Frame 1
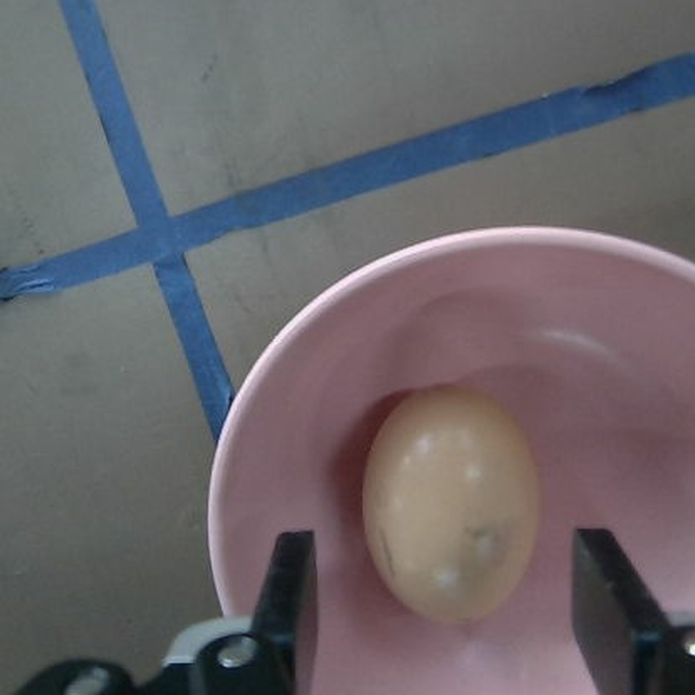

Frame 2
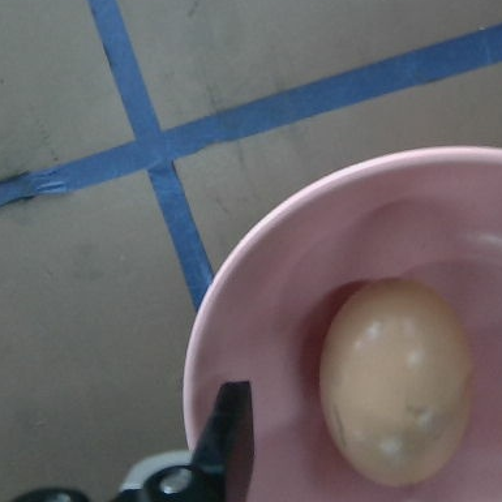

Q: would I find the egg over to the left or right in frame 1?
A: right
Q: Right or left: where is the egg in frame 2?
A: right
